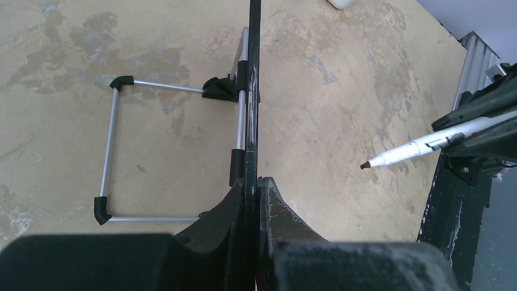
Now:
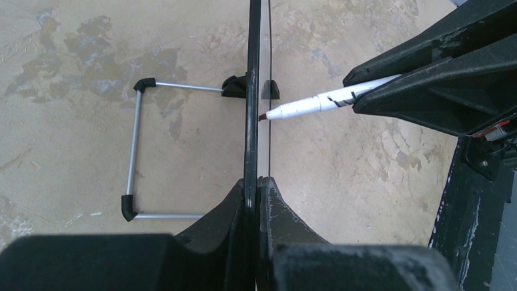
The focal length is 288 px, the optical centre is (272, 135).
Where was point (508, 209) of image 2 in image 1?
[487, 214]
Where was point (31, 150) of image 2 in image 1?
[33, 140]
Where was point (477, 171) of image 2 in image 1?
[459, 177]
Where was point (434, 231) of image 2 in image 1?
[420, 232]
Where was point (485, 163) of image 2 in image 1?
[466, 169]
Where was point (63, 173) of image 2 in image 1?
[65, 165]
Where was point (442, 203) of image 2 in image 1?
[428, 206]
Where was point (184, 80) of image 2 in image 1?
[187, 78]
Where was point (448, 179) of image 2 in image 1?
[433, 183]
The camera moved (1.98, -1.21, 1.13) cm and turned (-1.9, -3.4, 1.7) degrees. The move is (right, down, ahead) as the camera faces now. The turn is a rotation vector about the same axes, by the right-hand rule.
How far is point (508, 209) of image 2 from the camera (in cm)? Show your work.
Match in image 1: (487, 214)
Lens distortion: small
With the camera's turn undone = (487, 214) rotated by (1.9, 3.4, -1.7) degrees = (515, 200)
Parallax in y = 200 − 209 = -9 px, too small to triangulate
Depth by eye ≈ 46.8 cm
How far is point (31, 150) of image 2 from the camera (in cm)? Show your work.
Match in image 1: (33, 140)
Lens distortion: small
With the camera's turn undone = (33, 140) rotated by (1.9, 3.4, -1.7) degrees = (61, 137)
Parallax in x = 61 − 31 = 30 px
Pixels from centre = 61 − 272 = -211 px
Depth = (focal length × move right − pixels from centre × move ahead) ÷ parallax = (288 × 1.98 − (-211) × 1.13) ÷ 30 = (570.24 − (-238.43)) ÷ 30 = 808.67 ÷ 30 = 27.0 cm
